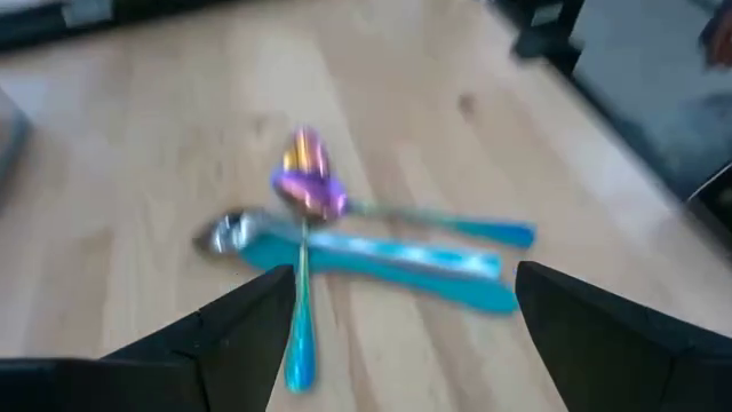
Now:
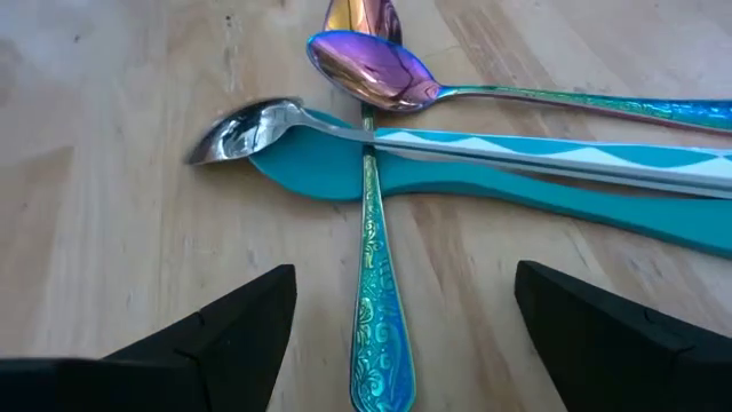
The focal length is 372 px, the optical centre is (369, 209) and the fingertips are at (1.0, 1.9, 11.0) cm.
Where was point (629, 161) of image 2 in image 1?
[429, 261]
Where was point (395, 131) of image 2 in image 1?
[317, 235]
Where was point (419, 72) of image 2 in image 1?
[335, 197]
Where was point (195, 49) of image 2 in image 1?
[197, 162]
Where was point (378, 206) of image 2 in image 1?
[306, 280]
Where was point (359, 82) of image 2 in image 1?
[299, 205]
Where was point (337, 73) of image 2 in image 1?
[287, 200]
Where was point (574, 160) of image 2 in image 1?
[406, 258]
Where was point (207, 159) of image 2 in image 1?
[209, 249]
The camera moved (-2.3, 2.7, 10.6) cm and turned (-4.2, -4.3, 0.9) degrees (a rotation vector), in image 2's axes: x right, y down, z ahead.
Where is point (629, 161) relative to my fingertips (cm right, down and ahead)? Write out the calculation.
In image 1: (429, 261)
Lens distortion: small
With the camera's turn undone = (429, 261) rotated by (4.2, 4.3, -0.9) degrees = (458, 233)
Disparity in x = 458 - 629 = -171 px
Pixels from centre = 458 - 369 = 89 px
Depth = (focal length · move right - pixels from centre · move ahead) / disparity = (372 · (-2.3) - 89 · 10.6) / (-171) = (-855.6 - 943.4) / (-171) = -1799 / (-171) = 10.5 cm
Right of the camera ≈ 7.5 cm
Down from the camera ≈ -1.4 cm
From the fingertips = (right, down, depth) - fingertips = (7.5, -1.4, 10.5) - (1.0, 1.9, 11.0) = (6.5, -3.3, -0.5) cm
Between the fingers? no
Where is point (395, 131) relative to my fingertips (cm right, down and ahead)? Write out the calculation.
In image 1: (317, 235)
Lens distortion: small
With the camera's turn undone = (317, 235) rotated by (4.2, 4.3, -0.9) degrees = (346, 208)
Disparity in y = 208 - 131 = 77 px
Pixels from centre = 208 - 209 = -1 px
Depth = (focal length · move down - pixels from centre · move ahead) / disparity = (372 · 2.7 - (-1) · 10.6) / 77 = (1004.4 - (-10.6)) / 77 = 1015 / 77 = 13.2 cm
Right of the camera = (x - centre x) · depth / focal length = (395 - 369) · 13.2 / 372 = 0.9 cm
Down from the camera = (y - centre y) · depth / focal length = (131 - 209) · 13.2 / 372 = -2.8 cm
From the fingertips = (right, down, depth) - fingertips = (0.9, -2.8, 13.2) - (1.0, 1.9, 11.0) = (-0.1, -4.7, 2.2) cm
Between the fingers? no
